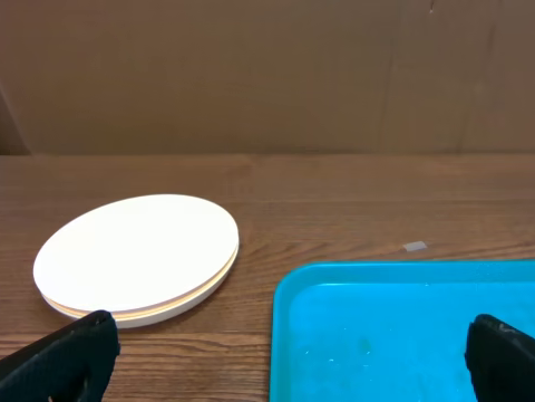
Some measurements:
left or right for the small white scrap near column 416, row 246
Options: right | left
Answer:
right
How far in front of the tool tip does the small white scrap near column 416, row 246 sit along the approach axis, ignoring sideways offset?
Options: 26.7 centimetres | 5.7 centimetres | 12.3 centimetres
Answer:
26.7 centimetres
